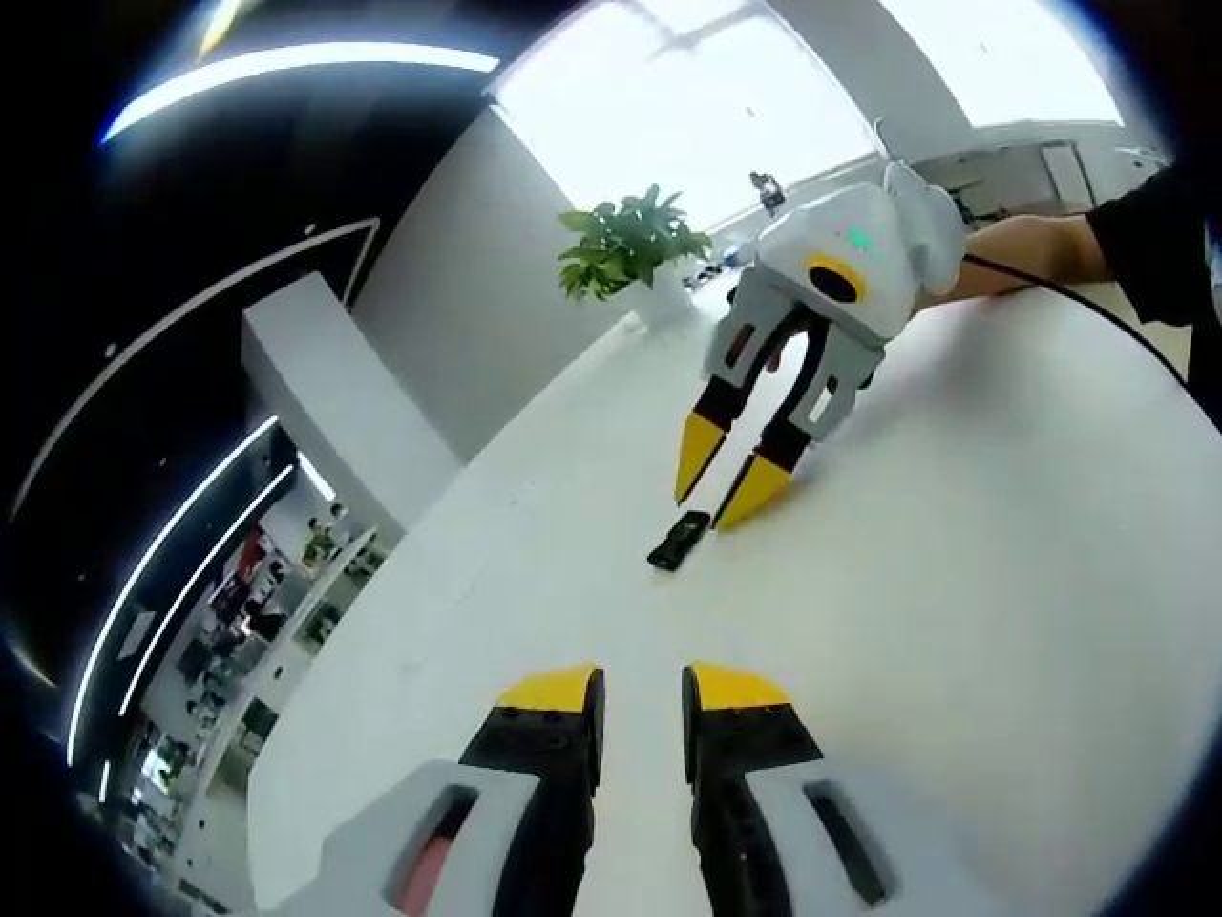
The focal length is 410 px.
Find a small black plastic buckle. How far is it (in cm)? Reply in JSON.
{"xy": [678, 543], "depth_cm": 23.1}
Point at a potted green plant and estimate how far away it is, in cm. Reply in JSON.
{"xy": [629, 245], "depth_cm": 81.4}
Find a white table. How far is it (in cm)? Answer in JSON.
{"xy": [955, 629], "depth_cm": 9.7}
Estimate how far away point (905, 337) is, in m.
0.248
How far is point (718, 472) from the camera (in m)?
0.274
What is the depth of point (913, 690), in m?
0.093
